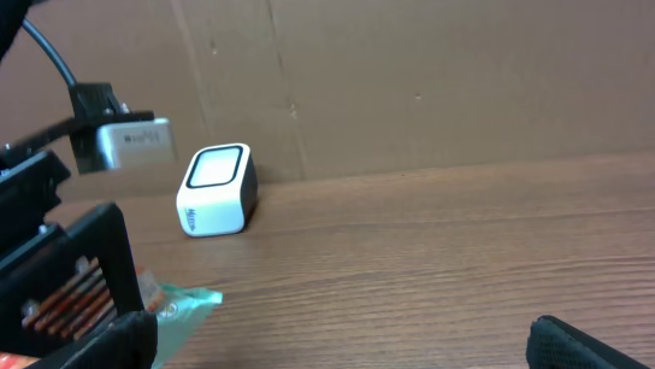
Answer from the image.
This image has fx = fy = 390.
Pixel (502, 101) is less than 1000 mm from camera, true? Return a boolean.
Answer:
true
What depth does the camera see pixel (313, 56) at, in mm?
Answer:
roughly 574 mm
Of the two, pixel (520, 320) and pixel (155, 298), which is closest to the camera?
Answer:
pixel (155, 298)
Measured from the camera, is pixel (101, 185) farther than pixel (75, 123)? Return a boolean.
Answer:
true
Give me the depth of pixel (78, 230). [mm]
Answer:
roughly 158 mm
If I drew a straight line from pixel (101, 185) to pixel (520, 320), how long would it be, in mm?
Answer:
roughly 728 mm
